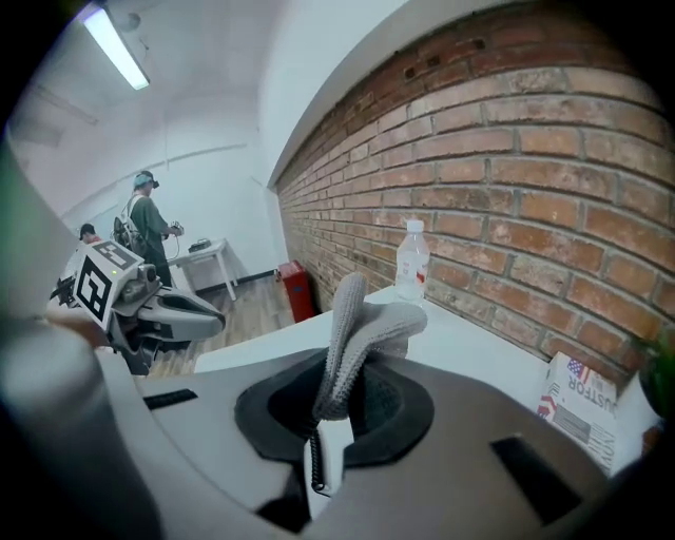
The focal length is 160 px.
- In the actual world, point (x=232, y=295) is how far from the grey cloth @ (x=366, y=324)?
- Roughly 7.8 ft.
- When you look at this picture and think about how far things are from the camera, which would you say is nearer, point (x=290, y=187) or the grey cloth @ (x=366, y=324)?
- The grey cloth @ (x=366, y=324).
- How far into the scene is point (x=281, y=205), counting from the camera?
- Roughly 6.8 ft.
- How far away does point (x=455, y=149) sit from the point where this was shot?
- Roughly 0.8 ft.
